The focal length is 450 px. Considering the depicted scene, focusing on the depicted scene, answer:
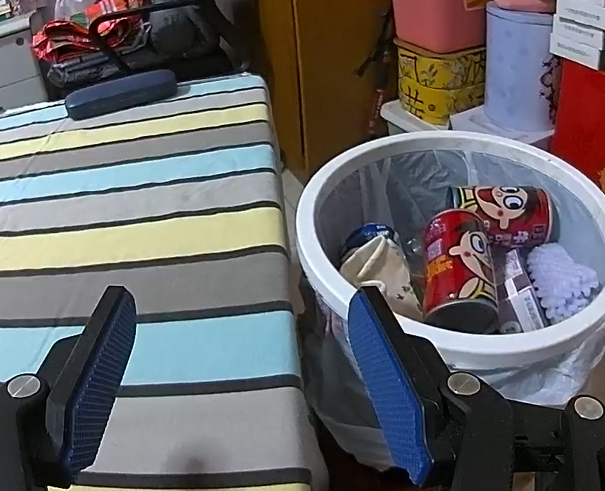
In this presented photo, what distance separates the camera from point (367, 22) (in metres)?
0.972

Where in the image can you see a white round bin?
[306,212]

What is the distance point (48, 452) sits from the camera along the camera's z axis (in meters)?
0.063

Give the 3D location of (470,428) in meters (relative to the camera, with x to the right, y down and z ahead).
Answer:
(0.030, 0.033, 0.072)

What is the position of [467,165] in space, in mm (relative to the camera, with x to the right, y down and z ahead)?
(148, -67, 380)

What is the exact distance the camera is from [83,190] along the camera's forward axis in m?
0.362

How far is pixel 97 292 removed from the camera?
263 millimetres

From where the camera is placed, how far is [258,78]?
55.1 centimetres

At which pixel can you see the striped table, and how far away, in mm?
(64,212), 334 mm

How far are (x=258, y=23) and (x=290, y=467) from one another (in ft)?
3.551

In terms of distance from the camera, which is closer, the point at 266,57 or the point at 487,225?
the point at 487,225

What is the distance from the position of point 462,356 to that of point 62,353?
0.179 m

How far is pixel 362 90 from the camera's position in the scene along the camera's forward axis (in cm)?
107.8

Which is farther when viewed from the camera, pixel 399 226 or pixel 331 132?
pixel 331 132

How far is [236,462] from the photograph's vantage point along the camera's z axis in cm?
18.0

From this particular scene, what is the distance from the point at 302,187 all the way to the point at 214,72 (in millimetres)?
396

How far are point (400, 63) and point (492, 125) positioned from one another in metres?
0.282

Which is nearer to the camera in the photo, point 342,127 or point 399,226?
point 399,226

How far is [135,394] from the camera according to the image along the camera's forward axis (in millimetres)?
207
